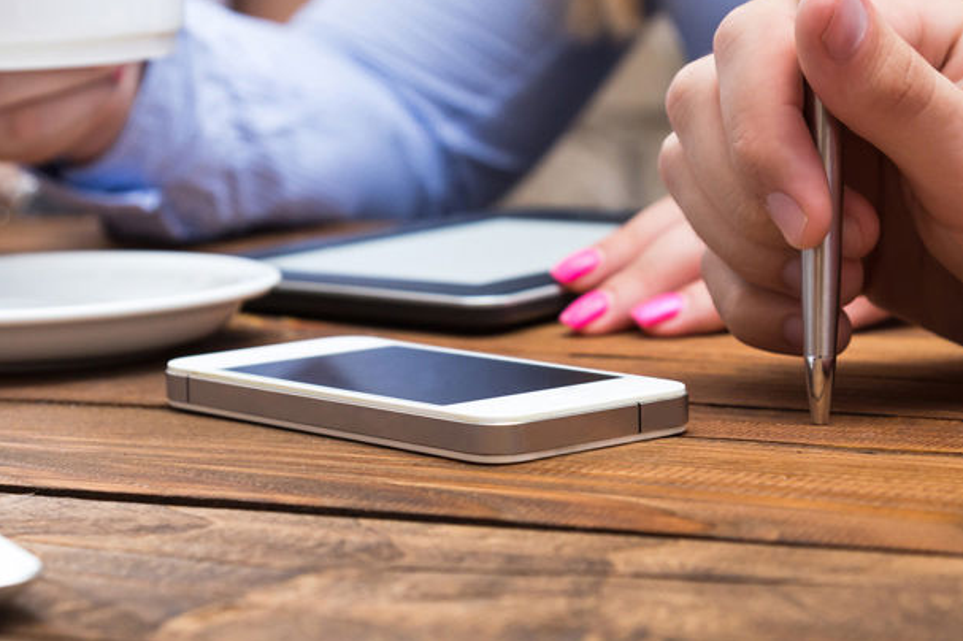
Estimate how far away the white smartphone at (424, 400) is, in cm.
53.7
